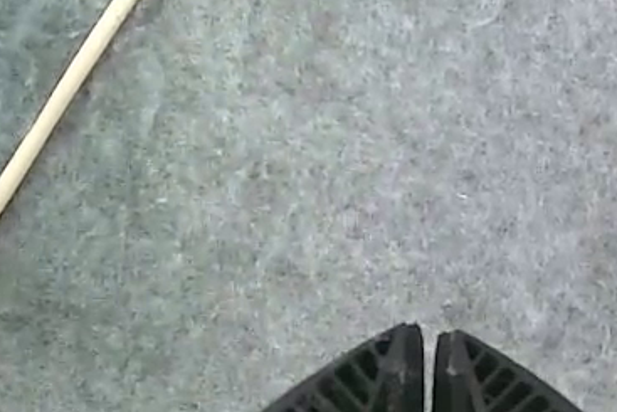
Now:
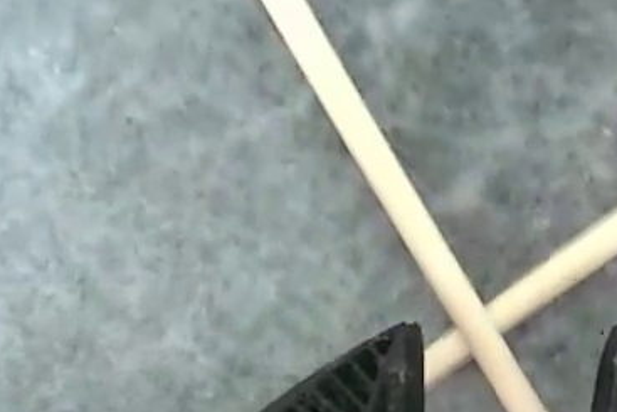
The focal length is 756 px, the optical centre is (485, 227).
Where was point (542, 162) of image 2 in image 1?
[67, 8]
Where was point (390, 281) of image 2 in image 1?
[13, 95]
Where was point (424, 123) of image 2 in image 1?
[4, 7]
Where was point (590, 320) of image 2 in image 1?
[122, 83]
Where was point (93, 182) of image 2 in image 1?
out of view
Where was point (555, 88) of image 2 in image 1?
out of view
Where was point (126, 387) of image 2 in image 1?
out of view
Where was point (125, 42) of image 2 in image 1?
out of view
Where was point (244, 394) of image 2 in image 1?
out of view
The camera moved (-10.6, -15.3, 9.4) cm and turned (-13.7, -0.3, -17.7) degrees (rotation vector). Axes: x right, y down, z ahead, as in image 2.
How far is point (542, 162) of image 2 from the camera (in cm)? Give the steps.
Match in image 1: (67, 8)
Lens distortion: small
With the camera's turn undone = (67, 8) rotated by (13.7, 0.3, 17.7) degrees = (145, -342)
Shift in y = -342 - 162 = -504 px
Pixels from centre = -342 - 227 = -569 px
Depth = (focal length * move down - pixels from centre * move ahead) / shift = (756 * (-15.3) - (-569) * 9.4) / (-504) = (-11566.8 - (-5348.6)) / (-504) = -6218.2 / (-504) = 12.3 cm
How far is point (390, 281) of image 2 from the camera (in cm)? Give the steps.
Match in image 1: (13, 95)
Lens distortion: small
With the camera's turn undone = (13, 95) rotated by (13.7, 0.3, 17.7) degrees = (70, -256)
Shift in y = -256 - 281 = -537 px
Pixels from centre = -256 - 227 = -483 px
Depth = (focal length * move down - pixels from centre * move ahead) / shift = (756 * (-15.3) - (-483) * 9.4) / (-537) = (-11566.8 - (-4540.2)) / (-537) = -7026.6 / (-537) = 13.1 cm
